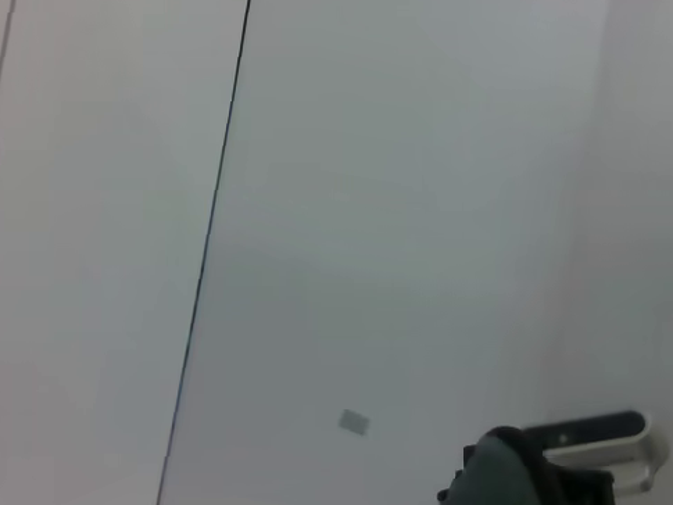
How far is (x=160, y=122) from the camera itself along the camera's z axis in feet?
2.511

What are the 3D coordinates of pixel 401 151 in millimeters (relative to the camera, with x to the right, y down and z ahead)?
(68, -105, 885)

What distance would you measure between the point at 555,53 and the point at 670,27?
396 mm

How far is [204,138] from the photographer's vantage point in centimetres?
85.4

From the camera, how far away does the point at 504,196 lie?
0.878 metres

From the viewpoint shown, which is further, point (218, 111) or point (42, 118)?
point (218, 111)

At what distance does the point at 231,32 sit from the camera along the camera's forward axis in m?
0.870

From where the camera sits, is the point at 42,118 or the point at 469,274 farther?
the point at 469,274

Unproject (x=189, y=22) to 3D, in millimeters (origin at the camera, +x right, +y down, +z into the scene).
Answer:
(-137, -214, 787)

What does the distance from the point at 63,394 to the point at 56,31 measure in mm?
291

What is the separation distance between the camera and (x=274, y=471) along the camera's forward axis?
2.895 ft

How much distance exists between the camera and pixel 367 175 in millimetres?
887

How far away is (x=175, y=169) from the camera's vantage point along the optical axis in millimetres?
810

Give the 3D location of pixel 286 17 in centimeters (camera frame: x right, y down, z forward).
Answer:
(-5.3, -25.0, 90.0)

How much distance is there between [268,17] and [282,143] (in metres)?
0.136

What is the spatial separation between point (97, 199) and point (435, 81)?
381 mm

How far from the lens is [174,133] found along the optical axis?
2.607ft

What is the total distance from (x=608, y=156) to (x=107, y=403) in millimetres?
630

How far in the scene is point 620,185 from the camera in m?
1.002

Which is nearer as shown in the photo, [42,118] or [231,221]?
[42,118]

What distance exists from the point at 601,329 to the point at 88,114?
630 mm
